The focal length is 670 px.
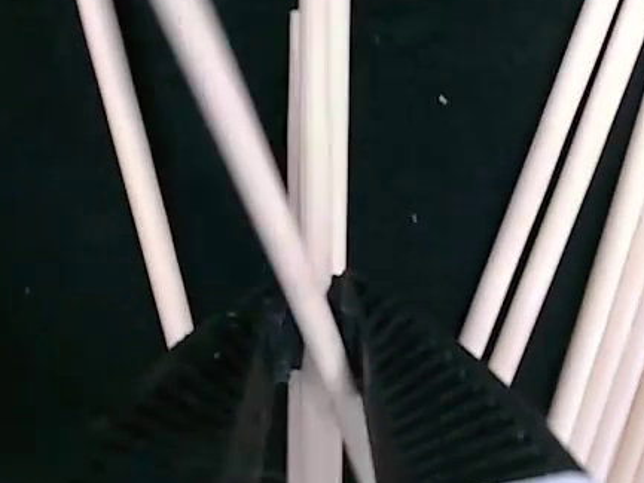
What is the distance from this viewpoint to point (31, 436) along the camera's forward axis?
0.148 meters

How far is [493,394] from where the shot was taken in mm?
98

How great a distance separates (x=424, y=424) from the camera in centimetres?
9.4

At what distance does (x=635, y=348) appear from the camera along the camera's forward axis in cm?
14.0

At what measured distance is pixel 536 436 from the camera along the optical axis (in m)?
0.090

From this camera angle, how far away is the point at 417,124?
127mm

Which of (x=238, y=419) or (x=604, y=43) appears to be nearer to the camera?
(x=238, y=419)

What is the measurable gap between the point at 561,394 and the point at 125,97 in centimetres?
10.6

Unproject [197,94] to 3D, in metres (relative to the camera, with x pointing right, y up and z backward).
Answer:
(-0.023, 0.027, -0.125)

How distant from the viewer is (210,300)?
0.452 feet

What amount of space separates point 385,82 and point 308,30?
1.7cm

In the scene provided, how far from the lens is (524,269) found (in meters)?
0.136

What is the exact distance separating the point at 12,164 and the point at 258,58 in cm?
5.0

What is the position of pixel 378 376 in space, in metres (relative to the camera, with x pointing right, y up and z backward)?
(0.009, -0.021, -0.105)

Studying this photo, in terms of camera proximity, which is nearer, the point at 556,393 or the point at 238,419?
the point at 238,419

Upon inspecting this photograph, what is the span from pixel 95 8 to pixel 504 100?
0.248ft

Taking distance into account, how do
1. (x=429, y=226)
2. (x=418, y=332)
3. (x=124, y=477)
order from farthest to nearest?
(x=429, y=226) → (x=418, y=332) → (x=124, y=477)

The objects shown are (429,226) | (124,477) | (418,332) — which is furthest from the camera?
(429,226)

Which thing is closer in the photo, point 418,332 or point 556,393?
point 418,332

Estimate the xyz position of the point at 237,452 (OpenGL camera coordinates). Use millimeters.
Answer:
(-12, -29, -95)

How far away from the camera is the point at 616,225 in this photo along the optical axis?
0.431 feet

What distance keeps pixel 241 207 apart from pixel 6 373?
0.060 metres

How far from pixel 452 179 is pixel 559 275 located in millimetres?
31
